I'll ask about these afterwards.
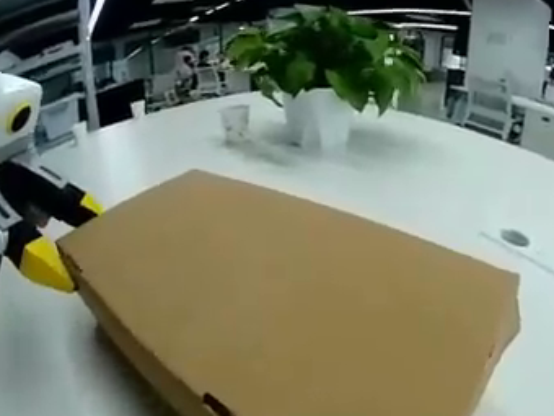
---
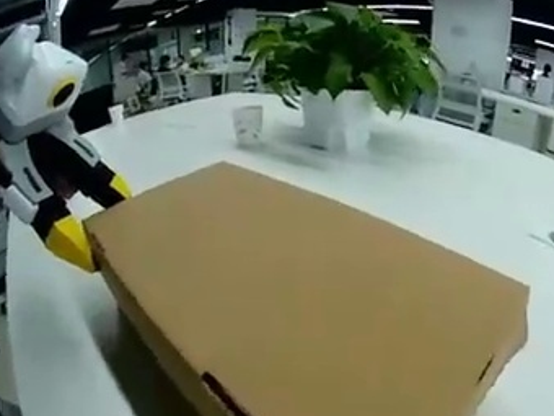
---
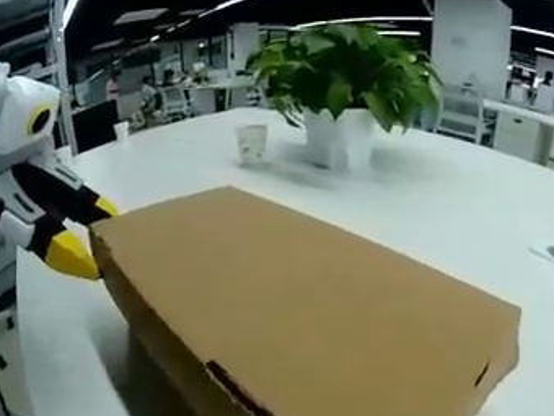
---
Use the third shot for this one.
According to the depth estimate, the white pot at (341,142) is 670 mm from the camera.
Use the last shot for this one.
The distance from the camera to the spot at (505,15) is 3796 mm.
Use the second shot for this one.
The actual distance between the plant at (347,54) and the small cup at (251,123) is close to 258 mm.
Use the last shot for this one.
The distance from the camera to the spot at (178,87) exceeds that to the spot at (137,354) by 5490 mm.
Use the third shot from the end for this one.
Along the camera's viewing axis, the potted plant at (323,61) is 593 mm out.
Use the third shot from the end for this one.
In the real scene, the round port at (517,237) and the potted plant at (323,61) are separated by 442 mm, point to point.
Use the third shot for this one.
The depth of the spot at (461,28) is 4257 mm.
